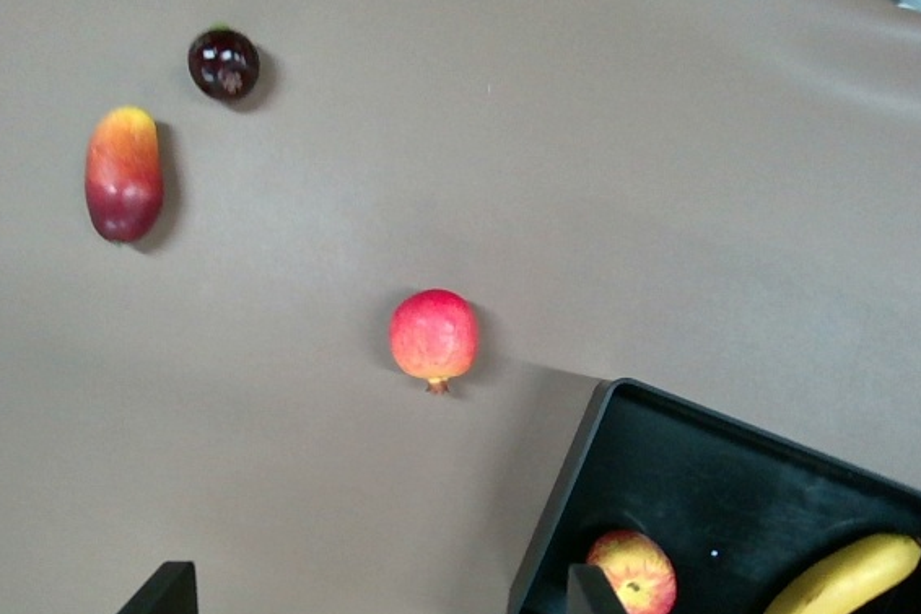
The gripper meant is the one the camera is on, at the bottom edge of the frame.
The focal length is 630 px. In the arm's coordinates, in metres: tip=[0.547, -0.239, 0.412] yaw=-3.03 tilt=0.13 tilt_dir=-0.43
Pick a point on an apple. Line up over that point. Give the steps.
Apple: pixel (633, 574)
Spot straight below the gripper: (462, 416)
Gap right in the picture ~ 0.136 m
Gap up in the picture ~ -0.120 m
Picture right, in the arm's axes = (cos(yaw), sin(yaw)) = (cos(-3.03), sin(-3.03)) = (-0.994, -0.111)
Picture up, in the arm's axes = (-sin(yaw), cos(yaw)) = (0.111, -0.994)
Move = gap right * picture right + gap up * picture up = 0.136 * (-0.994, -0.111) + (-0.120) * (0.111, -0.994) = (-0.149, 0.104) m
Target = tip + move = (0.547, -0.239) + (-0.149, 0.104) = (0.398, -0.135) m
Distance to move = sqrt((-0.149)**2 + 0.104**2) = 0.182 m
Lined up already (within 0.02 m)? 0.182 >= 0.02, so no
